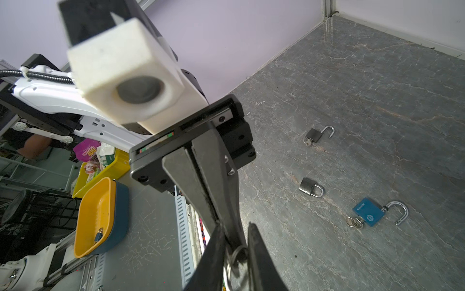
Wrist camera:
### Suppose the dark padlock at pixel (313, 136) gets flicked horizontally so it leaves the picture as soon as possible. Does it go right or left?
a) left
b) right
b

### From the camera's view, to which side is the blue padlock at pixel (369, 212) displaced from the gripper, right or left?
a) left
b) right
b

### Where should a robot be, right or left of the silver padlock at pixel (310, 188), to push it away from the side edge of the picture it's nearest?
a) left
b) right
b

